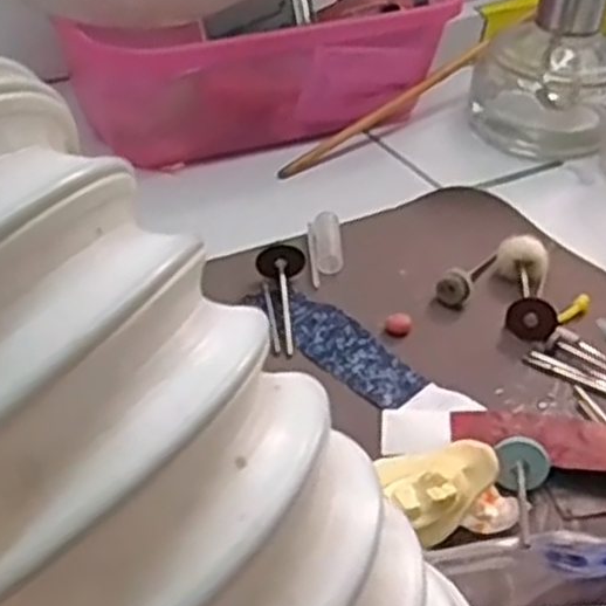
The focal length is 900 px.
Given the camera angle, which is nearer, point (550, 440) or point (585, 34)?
point (550, 440)

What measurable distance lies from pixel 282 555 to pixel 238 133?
34.8 cm

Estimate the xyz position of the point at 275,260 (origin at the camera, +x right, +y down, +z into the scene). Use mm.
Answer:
(-11, -16, 345)

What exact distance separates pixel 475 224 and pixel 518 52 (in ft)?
0.335

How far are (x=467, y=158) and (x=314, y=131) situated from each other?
77 mm

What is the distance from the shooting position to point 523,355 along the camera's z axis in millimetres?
327

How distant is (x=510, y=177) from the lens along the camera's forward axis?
444 millimetres

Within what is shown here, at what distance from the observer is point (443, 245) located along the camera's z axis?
1.238ft

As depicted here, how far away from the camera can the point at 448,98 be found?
0.477 metres

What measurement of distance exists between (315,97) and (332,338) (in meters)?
0.156

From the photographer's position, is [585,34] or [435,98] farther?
[435,98]

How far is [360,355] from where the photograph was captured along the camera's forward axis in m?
0.317

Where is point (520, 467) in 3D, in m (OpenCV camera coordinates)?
(0.065, 0.049, 0.272)

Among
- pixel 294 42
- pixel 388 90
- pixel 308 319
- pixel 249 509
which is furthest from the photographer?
pixel 388 90

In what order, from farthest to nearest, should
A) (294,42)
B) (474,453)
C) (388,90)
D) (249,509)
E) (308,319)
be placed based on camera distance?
(388,90), (294,42), (308,319), (474,453), (249,509)

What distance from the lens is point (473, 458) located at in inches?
10.34

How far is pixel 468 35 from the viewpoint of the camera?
1.719 feet

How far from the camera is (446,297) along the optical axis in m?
0.346

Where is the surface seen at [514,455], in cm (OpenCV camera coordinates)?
(6.3, 4.6, 27.3)

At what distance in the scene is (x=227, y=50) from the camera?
0.391 m

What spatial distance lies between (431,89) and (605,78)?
0.088 metres

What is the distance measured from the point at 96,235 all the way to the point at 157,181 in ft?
1.090

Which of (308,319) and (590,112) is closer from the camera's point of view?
(308,319)
